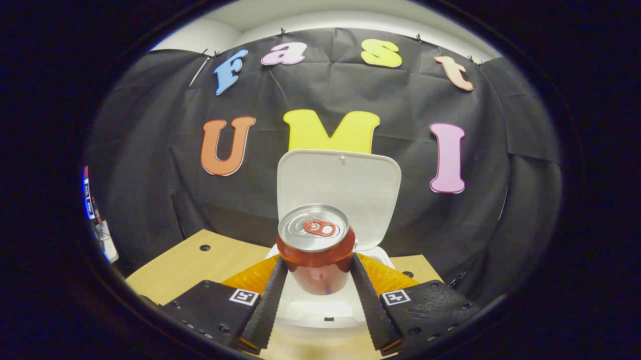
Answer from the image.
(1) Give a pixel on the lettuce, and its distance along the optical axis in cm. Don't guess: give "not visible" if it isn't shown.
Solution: not visible
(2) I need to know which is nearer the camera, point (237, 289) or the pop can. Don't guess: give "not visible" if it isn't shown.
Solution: Point (237, 289).
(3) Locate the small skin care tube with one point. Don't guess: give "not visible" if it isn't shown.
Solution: not visible
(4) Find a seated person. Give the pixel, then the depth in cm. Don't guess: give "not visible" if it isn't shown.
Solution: not visible
